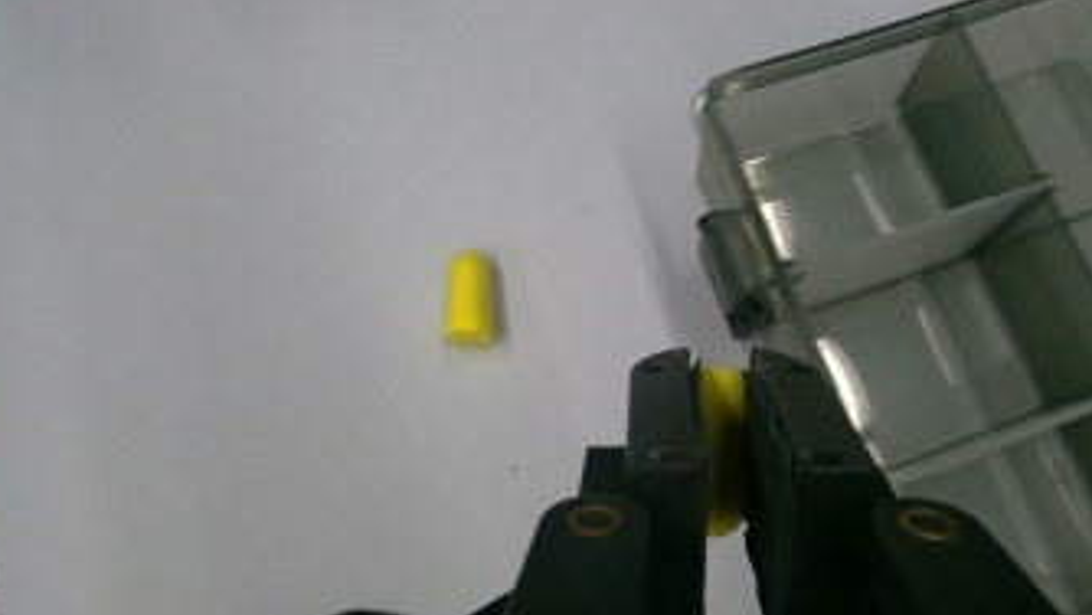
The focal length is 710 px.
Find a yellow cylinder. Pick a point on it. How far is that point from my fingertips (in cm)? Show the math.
Where the fingertips would meet: pixel (702, 394), depth ~ 11.2 cm
Yellow cylinder: pixel (472, 286), depth ~ 18.4 cm
Ahead = object depth - fingertip depth = 18.4 - 11.2 = 7.2 cm
Right of the fingertips ~ -5.4 cm
Down from the fingertips ~ -2.4 cm
Straight-line distance = sqrt(ahead**2 + right**2 + down**2) = sqrt(7.2**2 + (-5.4)**2 + (-2.4)**2) = 9.3 cm
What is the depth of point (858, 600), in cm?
7.1
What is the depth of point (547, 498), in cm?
18.1
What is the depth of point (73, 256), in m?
0.195
